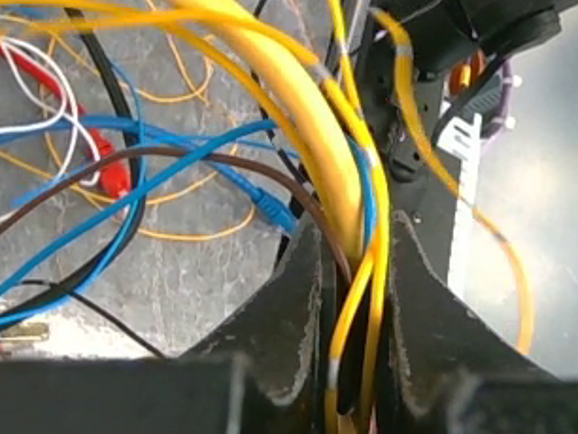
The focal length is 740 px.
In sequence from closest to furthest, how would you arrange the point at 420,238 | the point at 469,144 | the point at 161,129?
the point at 161,129 → the point at 420,238 → the point at 469,144

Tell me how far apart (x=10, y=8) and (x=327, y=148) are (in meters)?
0.310

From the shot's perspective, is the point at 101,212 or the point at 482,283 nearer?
the point at 101,212

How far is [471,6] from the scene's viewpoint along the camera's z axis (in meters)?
0.413

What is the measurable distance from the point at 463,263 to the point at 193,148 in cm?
20.8

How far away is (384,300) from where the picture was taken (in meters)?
0.096

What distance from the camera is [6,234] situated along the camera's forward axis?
0.343 meters

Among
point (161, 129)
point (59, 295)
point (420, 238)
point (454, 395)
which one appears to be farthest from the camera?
point (420, 238)

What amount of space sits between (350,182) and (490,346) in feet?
0.119

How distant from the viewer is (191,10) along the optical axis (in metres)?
0.097

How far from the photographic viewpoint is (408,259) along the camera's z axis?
4.37 inches

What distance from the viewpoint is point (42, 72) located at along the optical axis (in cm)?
36.6

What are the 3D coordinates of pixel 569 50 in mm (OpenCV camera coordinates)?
(256, -151, 641)

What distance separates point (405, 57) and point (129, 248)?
22.6 cm

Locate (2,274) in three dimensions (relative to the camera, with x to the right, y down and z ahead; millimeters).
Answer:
(-123, 24, 340)

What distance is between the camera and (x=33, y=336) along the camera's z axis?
0.341 metres

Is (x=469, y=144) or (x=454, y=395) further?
(x=469, y=144)

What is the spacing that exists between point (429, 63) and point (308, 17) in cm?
8.7

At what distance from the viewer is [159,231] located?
0.385 m

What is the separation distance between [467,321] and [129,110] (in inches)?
12.80

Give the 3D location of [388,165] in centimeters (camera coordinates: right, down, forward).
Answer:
(6.4, -3.3, 47.0)

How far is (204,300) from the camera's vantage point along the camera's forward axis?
1.281 feet

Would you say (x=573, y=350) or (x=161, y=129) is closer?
(x=161, y=129)
